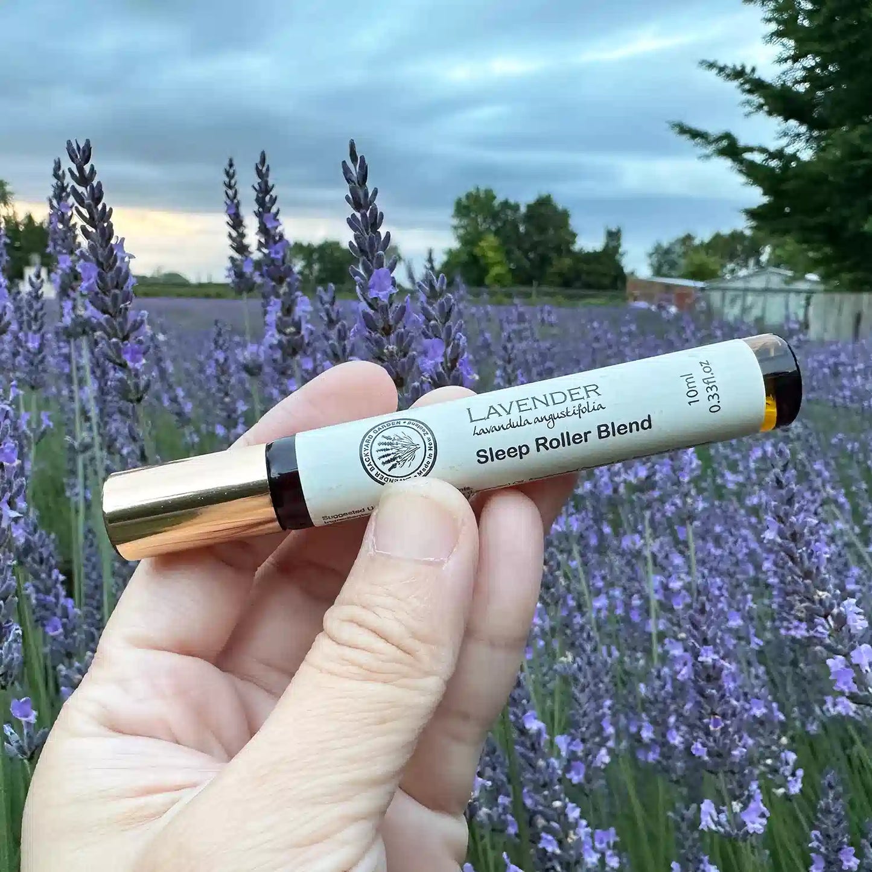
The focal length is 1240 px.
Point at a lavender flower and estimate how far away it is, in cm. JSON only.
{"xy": [111, 307], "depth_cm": 21.6}
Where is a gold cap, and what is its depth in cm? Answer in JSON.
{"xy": [188, 502], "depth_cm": 16.2}
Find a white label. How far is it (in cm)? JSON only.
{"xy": [537, 430], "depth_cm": 16.6}
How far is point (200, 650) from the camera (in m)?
0.17
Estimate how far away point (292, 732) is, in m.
0.14
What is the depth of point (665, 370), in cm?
16.8
